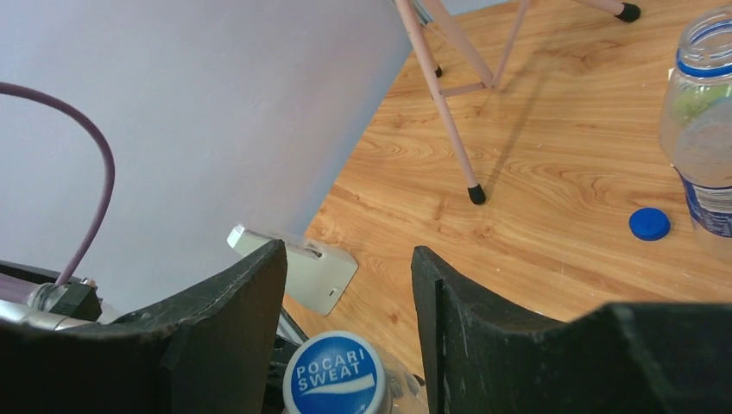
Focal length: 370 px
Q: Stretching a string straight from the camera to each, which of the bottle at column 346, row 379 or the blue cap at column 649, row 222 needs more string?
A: The blue cap.
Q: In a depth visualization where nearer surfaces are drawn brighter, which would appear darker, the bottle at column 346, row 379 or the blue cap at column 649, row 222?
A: The blue cap.
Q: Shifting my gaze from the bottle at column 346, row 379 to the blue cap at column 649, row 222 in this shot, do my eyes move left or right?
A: Right.
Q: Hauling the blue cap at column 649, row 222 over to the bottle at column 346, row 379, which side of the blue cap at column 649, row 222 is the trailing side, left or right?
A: Right.
